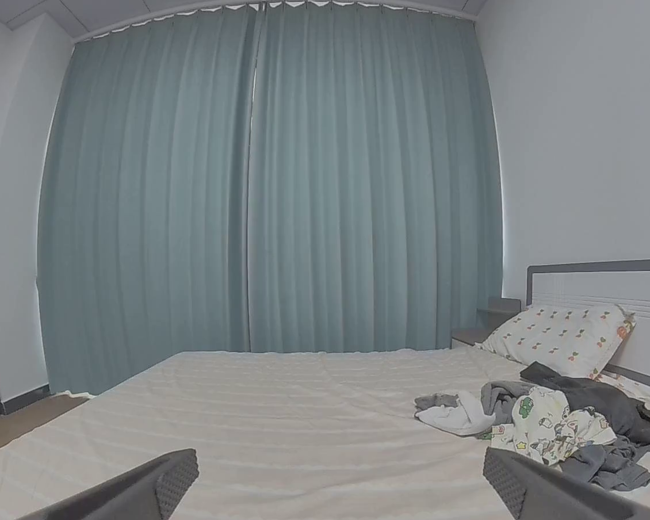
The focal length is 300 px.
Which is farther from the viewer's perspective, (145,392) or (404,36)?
(404,36)

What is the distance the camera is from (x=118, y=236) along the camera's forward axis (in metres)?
1.772

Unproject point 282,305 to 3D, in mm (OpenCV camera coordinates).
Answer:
(-256, 264, 1747)

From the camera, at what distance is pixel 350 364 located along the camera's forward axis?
1.238 meters

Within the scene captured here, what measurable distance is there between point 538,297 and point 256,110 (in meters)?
2.029

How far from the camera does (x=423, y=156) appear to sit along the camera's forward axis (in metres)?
1.853

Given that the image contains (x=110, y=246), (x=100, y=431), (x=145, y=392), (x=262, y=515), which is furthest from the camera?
(x=110, y=246)

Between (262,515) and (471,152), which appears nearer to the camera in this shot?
(262,515)

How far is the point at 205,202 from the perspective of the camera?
5.849 ft

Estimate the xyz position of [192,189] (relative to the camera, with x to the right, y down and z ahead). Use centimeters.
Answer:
(-82.5, -45.5, 178.9)

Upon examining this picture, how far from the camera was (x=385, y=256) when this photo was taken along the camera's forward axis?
179.1 centimetres

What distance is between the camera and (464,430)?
1.844 feet

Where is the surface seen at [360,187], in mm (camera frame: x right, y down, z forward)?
(213, -445, 1819)

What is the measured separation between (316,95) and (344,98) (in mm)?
179

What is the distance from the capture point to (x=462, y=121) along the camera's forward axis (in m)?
1.894

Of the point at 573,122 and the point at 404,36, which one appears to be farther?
the point at 404,36

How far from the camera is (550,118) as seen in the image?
1327mm

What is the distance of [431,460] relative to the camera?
19.07 inches

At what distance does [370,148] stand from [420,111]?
46.4cm

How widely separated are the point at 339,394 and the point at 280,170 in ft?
4.561

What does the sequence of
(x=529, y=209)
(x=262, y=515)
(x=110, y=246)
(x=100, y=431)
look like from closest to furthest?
(x=262, y=515) < (x=100, y=431) < (x=529, y=209) < (x=110, y=246)

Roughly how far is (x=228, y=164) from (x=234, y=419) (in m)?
1.541

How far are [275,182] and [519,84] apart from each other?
5.484 ft
